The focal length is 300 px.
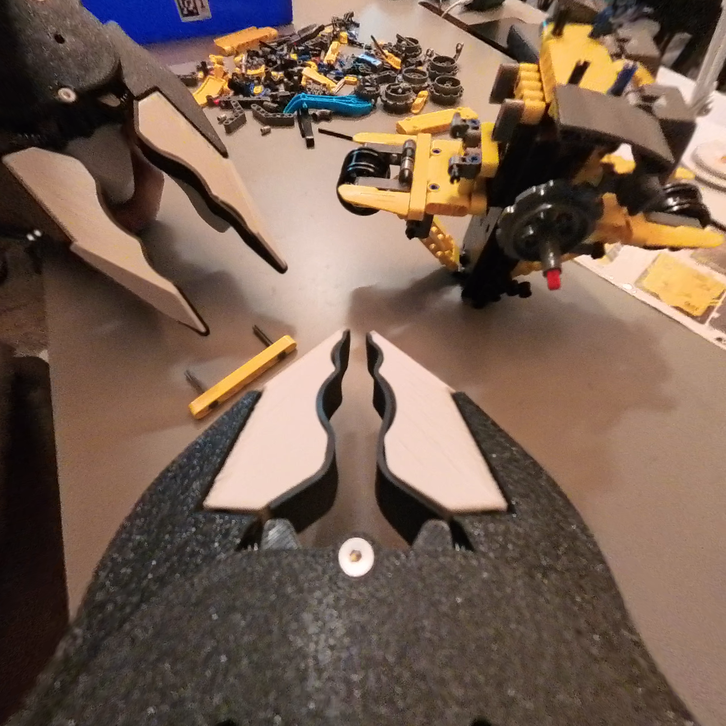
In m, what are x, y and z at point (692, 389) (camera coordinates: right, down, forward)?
(0.206, 0.017, 0.191)

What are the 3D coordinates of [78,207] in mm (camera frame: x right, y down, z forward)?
(-130, -71, 139)

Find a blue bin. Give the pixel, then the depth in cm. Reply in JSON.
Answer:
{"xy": [188, 16], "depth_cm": 40.3}

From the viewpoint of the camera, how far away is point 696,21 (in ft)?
4.385

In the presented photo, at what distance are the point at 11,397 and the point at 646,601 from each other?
345 millimetres

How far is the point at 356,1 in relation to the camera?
0.509 metres

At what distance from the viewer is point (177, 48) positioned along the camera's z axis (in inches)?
15.94

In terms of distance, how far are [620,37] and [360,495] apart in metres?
0.243

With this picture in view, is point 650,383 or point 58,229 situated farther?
point 650,383

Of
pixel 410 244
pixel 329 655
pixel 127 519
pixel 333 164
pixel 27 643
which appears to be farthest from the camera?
pixel 333 164

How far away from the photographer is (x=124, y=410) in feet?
0.576

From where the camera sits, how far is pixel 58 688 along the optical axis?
0.042m

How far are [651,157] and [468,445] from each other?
117 mm

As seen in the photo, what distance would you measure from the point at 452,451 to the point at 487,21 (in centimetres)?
72.0

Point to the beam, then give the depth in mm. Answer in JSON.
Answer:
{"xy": [243, 375], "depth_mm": 179}

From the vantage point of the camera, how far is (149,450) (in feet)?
0.543

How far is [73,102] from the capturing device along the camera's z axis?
5.45 inches

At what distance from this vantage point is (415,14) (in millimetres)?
489

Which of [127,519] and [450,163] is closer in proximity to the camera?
[127,519]
